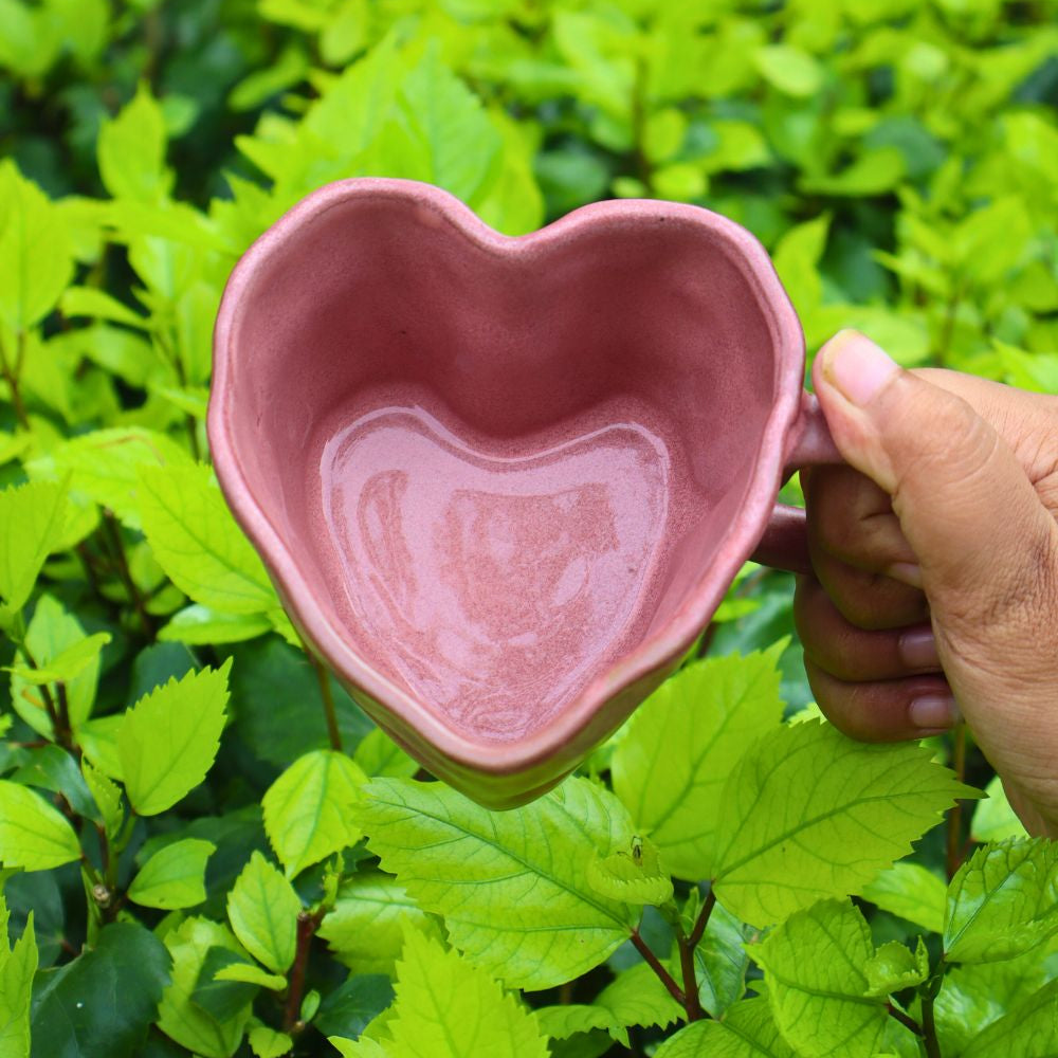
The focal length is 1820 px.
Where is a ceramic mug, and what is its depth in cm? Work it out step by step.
Pixel: (505, 458)
Opposite edges: (217, 318), (801, 568)
Span in pixels = sqrt((801 - 217)^2 + (568 - 318)^2) = 635 px
Actual span ≈ 11.9 cm
Distance = focal length * actual span / span in pixels = 1820 * 11.9 / 635 = 34.1 cm
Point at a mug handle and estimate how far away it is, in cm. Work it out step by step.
Pixel: (786, 516)
Opposite edges: (780, 567), (814, 394)
Span in pixels = sqrt((814 - 780)^2 + (567 - 394)^2) = 176 px
Actual span ≈ 3.3 cm
Distance = focal length * actual span / span in pixels = 1820 * 3.3 / 176 = 34.1 cm
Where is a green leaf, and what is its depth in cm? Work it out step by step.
Pixel: (505, 872)
Opposite edges: (359, 806), (627, 929)
Span in pixels = sqrt((627 - 359)^2 + (929 - 806)^2) = 295 px
Actual span ≈ 5.6 cm
Distance = focal length * actual span / span in pixels = 1820 * 5.6 / 295 = 34.5 cm
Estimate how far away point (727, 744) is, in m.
0.36
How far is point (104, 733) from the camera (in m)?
0.39
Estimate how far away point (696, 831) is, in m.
0.37
